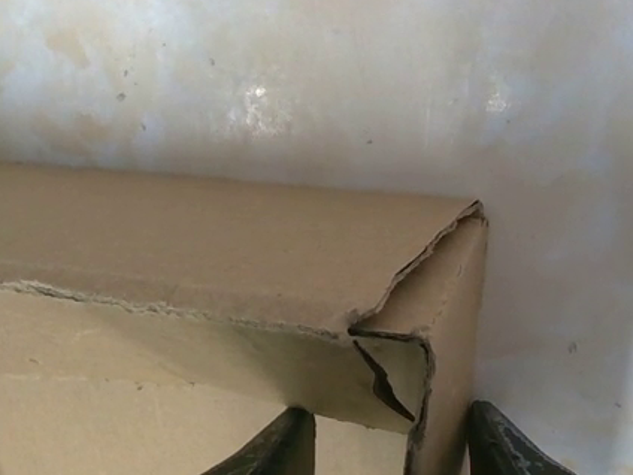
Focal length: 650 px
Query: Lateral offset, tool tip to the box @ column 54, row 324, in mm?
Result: 63 mm left
